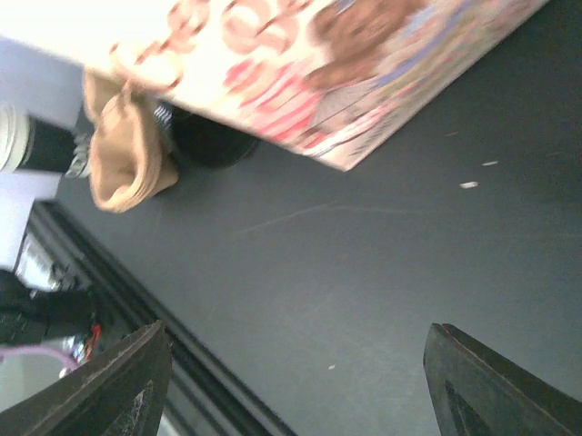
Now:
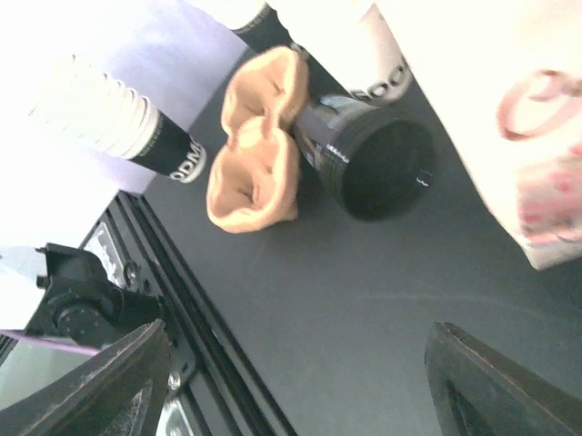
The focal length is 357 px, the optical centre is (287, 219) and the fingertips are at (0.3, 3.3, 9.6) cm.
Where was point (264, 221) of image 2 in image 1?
[139, 193]
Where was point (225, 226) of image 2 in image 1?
[113, 208]
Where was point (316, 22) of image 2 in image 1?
out of view
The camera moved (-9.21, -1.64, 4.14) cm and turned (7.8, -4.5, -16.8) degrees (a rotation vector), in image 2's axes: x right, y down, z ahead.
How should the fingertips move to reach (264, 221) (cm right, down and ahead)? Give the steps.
Same point in image 1: (139, 193)
Lens distortion: small
Without the rotation = (139, 193) rotated by (-7.8, 4.5, 16.8) degrees = (178, 205)
Parallax in x = 178 − 264 = -86 px
Pixels from centre = 178 − 287 = -109 px
Depth = (focal length × move right − pixels from centre × move ahead) ÷ parallax = (357 × (-9.21) − (-109) × 4.14) ÷ (-86) = (-3287.97 − (-451.26)) ÷ (-86) = -2836.71 ÷ (-86) = 33.0 cm
Right of the camera = (x − centre x) × depth ÷ focal length = (264 − 287) × 33.0 ÷ 357 = -2.1 cm
Down from the camera = (y − centre y) × depth ÷ focal length = (221 − 219) × 33.0 ÷ 357 = 0.2 cm
From the fingertips = (right, down, depth) − fingertips = (-2.1, 0.2, 33.0) − (0.3, 3.3, 9.6) = (-2.4, -3.1, 23.4) cm
Between the fingers? no
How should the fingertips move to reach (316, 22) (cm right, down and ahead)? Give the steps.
Same point in image 1: out of view, so can't triangulate
Estimated depth ≈ 27.2 cm
Right of the camera ≈ 2.2 cm
Down from the camera ≈ -15.2 cm
From the fingertips = (right, down, depth) − fingertips = (2.2, -15.2, 27.2) − (0.3, 3.3, 9.6) = (1.9, -18.5, 17.6) cm
Between the fingers? no
